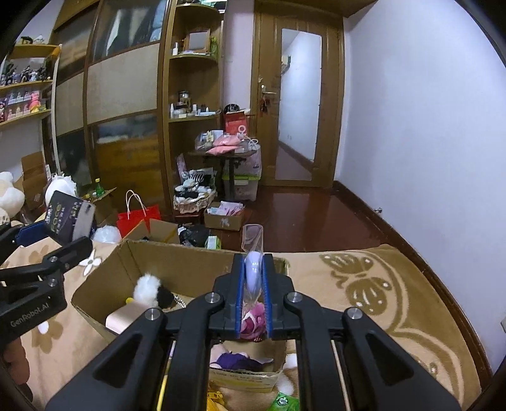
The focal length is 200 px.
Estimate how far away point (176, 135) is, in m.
1.20
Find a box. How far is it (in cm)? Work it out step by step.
Position in the image: (232, 223)
Endpoints: (204, 214), (242, 218)
Size in the image = √((242 - 204)² + (218 - 214)²) = 38 px
True size ≈ 24.3 cm
Depth = focal length · true size / size in the image = 200 · 24.3 / 38 = 127.9 cm
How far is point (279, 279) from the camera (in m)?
0.09
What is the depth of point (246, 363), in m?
0.17
